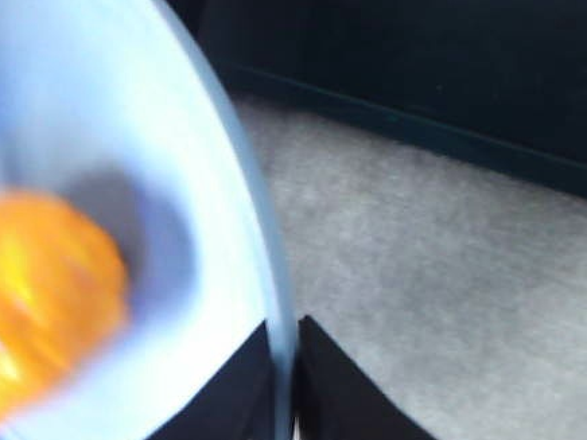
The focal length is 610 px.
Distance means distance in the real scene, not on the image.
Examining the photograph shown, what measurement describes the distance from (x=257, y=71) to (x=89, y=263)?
0.469 feet

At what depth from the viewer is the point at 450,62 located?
22.2 centimetres

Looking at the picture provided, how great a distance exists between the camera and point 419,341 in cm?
23.1

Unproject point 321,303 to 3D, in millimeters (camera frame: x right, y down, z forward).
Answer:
(11, 34, 250)

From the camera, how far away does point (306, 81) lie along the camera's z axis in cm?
25.2

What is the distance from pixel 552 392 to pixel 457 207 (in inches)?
2.74

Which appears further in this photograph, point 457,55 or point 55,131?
point 457,55

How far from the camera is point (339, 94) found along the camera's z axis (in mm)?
244

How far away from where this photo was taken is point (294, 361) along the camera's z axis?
0.103 m

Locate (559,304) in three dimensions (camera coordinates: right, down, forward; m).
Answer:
(0.090, 0.028, 0.209)

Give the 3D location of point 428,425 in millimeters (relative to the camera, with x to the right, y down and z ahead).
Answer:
(50, 76, 230)

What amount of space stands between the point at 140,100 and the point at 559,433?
0.174 meters

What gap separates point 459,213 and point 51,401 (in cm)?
14.8

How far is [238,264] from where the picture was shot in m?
0.133

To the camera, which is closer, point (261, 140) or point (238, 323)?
point (238, 323)

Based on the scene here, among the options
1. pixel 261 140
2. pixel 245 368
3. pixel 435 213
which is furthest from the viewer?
pixel 261 140

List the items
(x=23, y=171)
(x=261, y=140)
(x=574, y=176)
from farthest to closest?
(x=261, y=140) > (x=574, y=176) > (x=23, y=171)

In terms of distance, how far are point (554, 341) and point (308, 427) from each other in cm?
13.9

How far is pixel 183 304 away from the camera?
14.6cm

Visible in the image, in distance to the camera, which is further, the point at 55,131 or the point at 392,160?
the point at 392,160

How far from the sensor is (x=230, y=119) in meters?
0.096

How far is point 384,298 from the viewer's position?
23.7 cm

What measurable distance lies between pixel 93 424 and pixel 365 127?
0.470 feet
